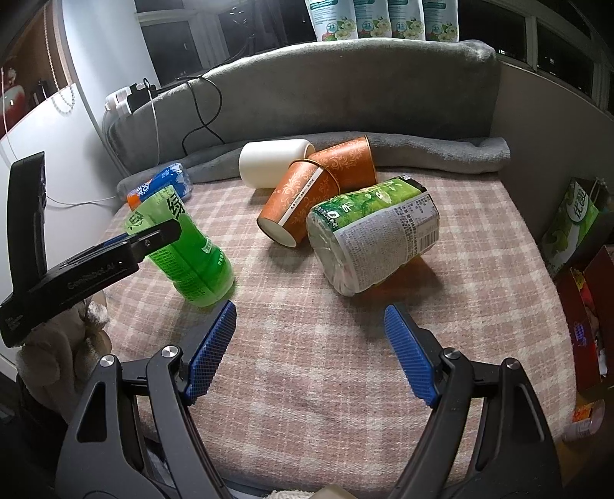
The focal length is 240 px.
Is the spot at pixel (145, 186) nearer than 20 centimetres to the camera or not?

no

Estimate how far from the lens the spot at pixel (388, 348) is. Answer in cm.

Its depth is about 17.1 centimetres.

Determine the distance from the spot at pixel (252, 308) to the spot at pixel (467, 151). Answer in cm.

Best guess: 34.9 centimetres.

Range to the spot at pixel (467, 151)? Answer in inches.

It's roughly 10.6 inches from the lens.

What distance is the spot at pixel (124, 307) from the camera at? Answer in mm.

Roughly 248 millimetres.

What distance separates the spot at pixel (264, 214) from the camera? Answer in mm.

Roughly 238 millimetres from the viewpoint.

